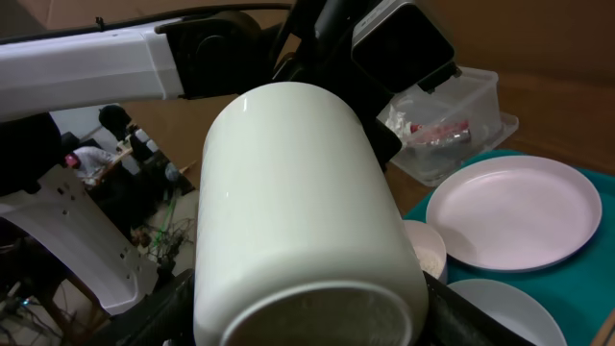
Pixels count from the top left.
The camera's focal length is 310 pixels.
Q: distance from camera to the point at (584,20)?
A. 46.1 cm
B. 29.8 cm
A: A.
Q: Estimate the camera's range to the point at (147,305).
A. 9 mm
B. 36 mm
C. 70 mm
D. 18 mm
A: C.
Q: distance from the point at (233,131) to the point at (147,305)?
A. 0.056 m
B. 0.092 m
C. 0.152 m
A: A.
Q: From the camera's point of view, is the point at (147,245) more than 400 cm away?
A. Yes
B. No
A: B.
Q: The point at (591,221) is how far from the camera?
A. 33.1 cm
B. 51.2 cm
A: A.
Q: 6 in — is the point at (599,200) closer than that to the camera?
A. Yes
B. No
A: B.
